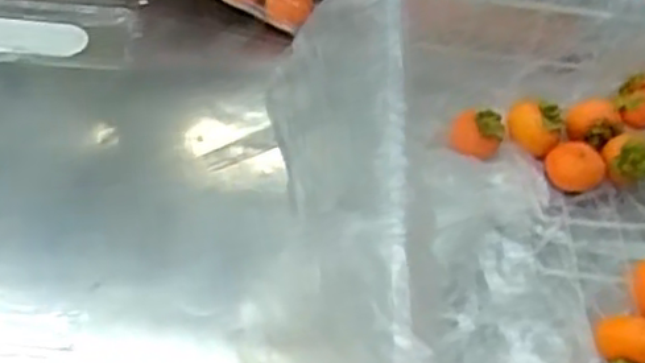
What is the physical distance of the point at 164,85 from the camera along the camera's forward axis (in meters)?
0.995

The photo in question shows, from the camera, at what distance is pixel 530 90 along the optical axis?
2.909 ft

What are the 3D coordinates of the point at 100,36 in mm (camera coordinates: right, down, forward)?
(-256, -168, 942)

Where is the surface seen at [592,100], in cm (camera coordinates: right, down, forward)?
(27.0, -8.1, 90.6)

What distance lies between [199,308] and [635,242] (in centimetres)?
42.0

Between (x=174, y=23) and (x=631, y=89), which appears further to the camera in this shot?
(x=174, y=23)

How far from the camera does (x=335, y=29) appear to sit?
849 millimetres

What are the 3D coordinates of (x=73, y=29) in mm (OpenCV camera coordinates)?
(-289, -177, 940)

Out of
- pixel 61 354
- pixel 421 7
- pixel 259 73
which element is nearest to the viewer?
pixel 61 354

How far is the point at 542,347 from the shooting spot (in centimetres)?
74.6

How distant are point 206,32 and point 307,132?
0.723 ft

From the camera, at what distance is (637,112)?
883 millimetres

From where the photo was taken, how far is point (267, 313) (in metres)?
0.690

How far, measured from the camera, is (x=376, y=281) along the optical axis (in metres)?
0.558

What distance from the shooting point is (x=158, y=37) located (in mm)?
1006

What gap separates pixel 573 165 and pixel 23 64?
0.589 metres

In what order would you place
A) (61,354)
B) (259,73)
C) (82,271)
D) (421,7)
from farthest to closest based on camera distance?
(259,73) → (421,7) → (82,271) → (61,354)

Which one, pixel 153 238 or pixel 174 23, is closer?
pixel 153 238

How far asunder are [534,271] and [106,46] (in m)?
0.509

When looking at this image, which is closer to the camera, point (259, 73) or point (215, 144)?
point (215, 144)

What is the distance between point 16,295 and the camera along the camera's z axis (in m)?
0.706

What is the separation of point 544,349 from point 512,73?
29.1cm

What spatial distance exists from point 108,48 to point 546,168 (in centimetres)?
48.1
